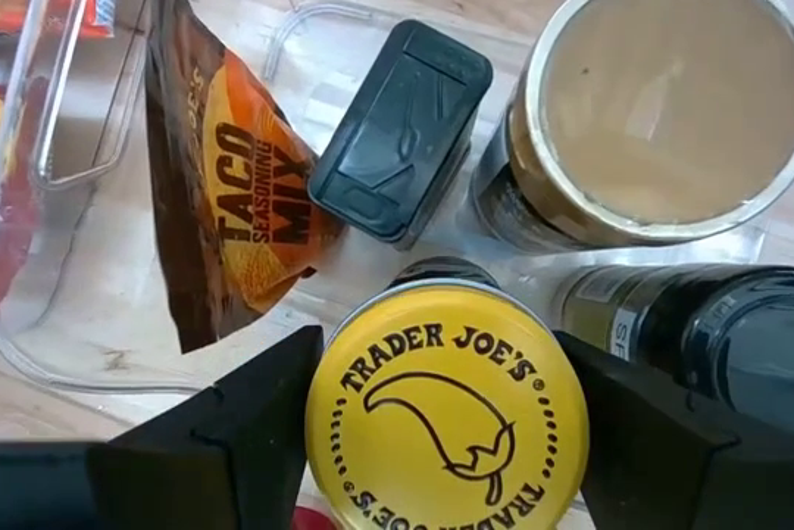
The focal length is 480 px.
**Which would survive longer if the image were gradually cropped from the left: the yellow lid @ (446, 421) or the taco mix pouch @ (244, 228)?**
The yellow lid

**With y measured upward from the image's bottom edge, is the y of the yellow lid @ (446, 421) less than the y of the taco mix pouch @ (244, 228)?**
Yes

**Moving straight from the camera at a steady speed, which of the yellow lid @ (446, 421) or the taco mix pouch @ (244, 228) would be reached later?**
The taco mix pouch

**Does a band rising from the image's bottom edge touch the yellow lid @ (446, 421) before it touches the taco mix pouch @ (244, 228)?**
Yes

